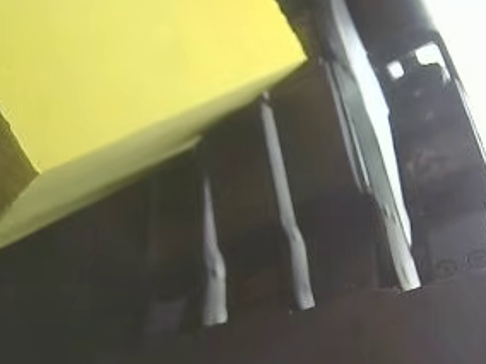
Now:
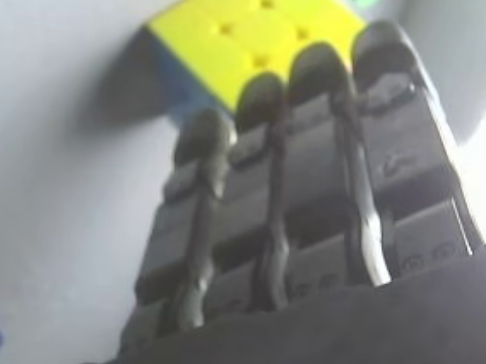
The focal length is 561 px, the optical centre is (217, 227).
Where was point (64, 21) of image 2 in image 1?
out of view
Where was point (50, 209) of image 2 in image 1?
out of view
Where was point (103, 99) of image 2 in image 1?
out of view
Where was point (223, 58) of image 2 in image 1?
out of view
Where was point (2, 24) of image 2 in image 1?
out of view
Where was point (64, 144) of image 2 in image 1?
out of view
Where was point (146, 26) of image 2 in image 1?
out of view
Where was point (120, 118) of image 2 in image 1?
out of view
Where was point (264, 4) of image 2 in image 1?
out of view
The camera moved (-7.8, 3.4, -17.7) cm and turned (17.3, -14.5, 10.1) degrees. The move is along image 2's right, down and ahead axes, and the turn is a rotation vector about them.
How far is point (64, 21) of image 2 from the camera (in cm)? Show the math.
Match in image 1: out of view, so can't triangulate
Estimated depth: about 27.5 cm
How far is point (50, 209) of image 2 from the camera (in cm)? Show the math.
Match in image 1: out of view, so can't triangulate
Estimated depth: about 38.6 cm
